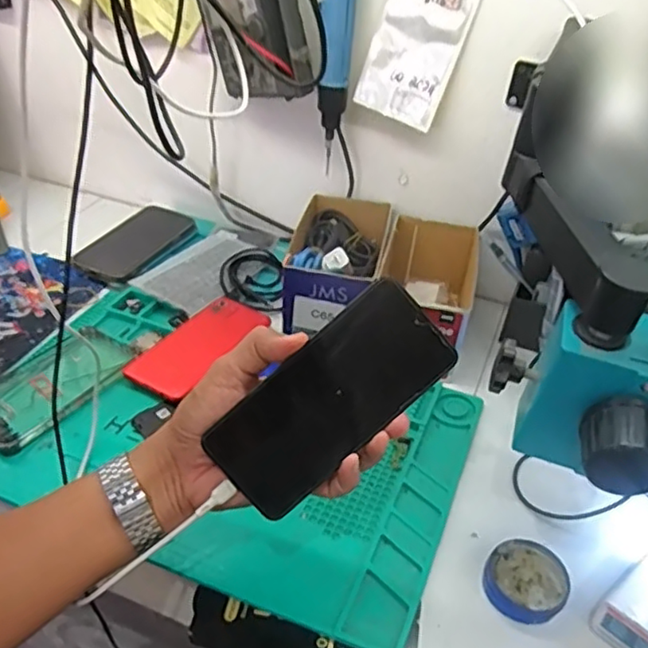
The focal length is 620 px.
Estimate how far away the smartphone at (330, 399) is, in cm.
38.9
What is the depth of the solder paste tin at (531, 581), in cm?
48.3
